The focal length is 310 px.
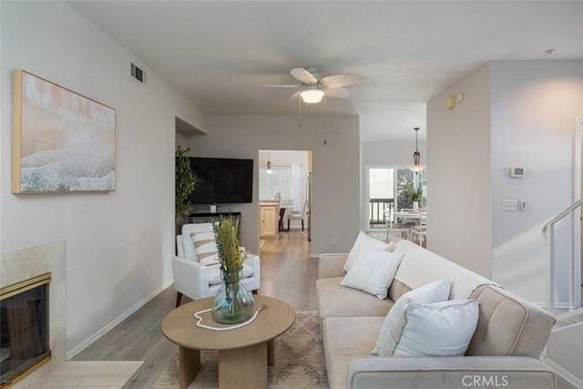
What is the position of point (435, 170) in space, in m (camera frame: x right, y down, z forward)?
(2.23, -0.37, 4.79)

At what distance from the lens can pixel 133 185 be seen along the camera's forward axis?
327 cm

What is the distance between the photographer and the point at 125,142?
312 cm

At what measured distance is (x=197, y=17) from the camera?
100 inches

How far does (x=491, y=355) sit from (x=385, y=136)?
768 cm

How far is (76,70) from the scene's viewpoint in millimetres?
2432

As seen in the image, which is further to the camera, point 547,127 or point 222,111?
point 222,111

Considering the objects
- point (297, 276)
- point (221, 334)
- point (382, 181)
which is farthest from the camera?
point (382, 181)

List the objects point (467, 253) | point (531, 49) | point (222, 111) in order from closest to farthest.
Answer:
1. point (531, 49)
2. point (467, 253)
3. point (222, 111)

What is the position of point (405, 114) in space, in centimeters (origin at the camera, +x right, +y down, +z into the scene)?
(219, -154, 596)

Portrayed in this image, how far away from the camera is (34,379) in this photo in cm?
203

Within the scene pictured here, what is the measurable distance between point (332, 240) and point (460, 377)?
4.88 meters

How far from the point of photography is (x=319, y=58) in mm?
3326

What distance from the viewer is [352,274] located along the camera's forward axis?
8.52ft

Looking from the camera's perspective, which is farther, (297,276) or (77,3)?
(297,276)

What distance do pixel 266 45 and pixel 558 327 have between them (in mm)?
3640

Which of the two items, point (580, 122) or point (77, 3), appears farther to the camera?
point (580, 122)

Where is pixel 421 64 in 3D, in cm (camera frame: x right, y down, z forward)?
(148, -148, 354)

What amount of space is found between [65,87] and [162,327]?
1.88 meters

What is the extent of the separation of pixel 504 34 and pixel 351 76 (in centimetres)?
139

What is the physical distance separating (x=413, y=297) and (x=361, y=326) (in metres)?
0.53

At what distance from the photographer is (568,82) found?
11.1ft

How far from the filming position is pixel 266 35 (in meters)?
2.83
